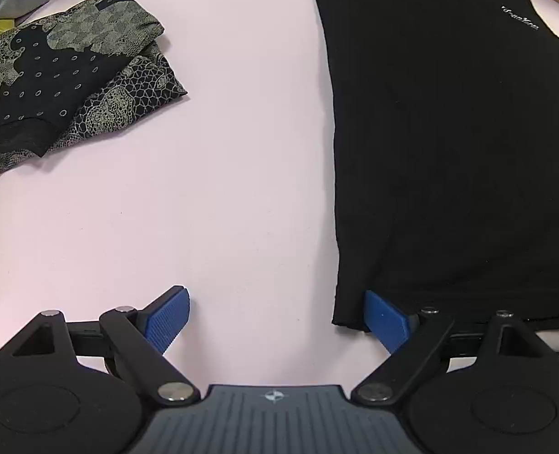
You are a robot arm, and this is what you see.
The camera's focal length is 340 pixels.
### Depth reading at the spot at (364, 268)? Roughly is fine.
7 in

### Which one is farther, camera-wise: the spot at (101, 63) or the spot at (203, 334)?
the spot at (101, 63)

### From the camera, how far is the spot at (480, 149)? Roughly is fine.
9 in

